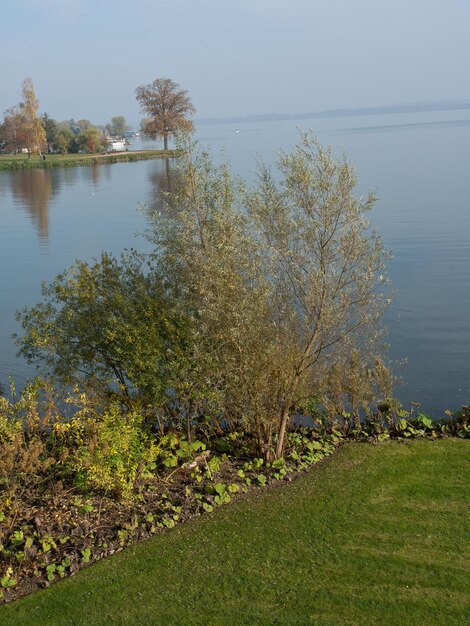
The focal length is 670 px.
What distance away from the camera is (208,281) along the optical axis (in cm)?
1053

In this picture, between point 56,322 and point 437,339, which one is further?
point 437,339

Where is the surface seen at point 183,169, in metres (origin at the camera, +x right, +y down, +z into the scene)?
(-0.91, -2.54, 11.88)

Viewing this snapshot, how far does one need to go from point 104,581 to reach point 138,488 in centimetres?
202

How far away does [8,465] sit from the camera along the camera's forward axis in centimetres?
916

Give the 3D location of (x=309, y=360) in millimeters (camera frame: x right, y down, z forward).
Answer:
(1265, 806, 11383)

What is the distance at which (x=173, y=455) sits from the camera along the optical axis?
37.0ft

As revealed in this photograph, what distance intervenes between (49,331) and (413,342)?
10732 mm

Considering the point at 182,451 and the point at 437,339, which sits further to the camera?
the point at 437,339

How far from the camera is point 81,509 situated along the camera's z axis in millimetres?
9734

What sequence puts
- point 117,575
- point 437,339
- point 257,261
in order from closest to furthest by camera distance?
1. point 117,575
2. point 257,261
3. point 437,339

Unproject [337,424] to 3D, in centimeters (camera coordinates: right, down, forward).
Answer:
(199, 217, 1303)

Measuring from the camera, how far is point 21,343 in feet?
39.1

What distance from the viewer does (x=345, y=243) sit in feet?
35.4

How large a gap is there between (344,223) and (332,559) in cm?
516

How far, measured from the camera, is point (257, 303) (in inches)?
416

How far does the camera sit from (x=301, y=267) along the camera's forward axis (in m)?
11.0

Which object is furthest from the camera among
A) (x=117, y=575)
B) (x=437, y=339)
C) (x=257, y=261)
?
(x=437, y=339)

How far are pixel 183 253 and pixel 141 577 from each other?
523 centimetres

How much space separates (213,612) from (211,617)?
3.3 inches

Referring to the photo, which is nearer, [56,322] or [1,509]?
[1,509]

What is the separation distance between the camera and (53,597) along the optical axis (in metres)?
8.15

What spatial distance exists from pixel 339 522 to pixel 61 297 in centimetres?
589
